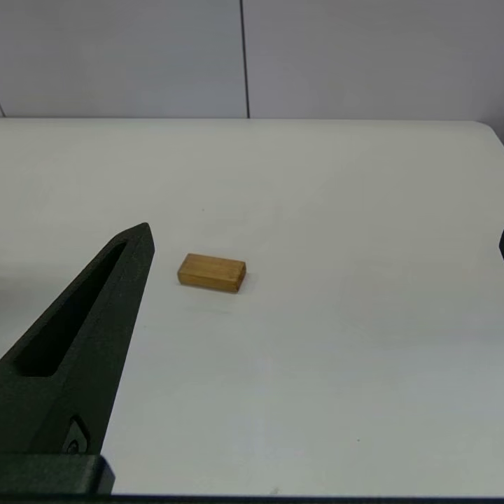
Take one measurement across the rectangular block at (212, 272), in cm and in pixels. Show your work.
Real size ~ 6.1 cm
Edges: (180, 267), (243, 277)
Size in the image = sqrt((243 - 180)**2 + (277 - 267)**2) = 64 px
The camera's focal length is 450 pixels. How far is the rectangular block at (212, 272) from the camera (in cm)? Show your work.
Depth = focal length * real size / size in the image = 450 * 6.1 / 64 = 42.9 cm
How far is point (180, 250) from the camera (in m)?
0.458
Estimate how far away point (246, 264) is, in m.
0.440
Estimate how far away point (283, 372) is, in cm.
34.2
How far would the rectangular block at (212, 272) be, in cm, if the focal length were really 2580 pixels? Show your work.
Depth = focal length * real size / size in the image = 2580 * 6.1 / 64 = 245.9 cm
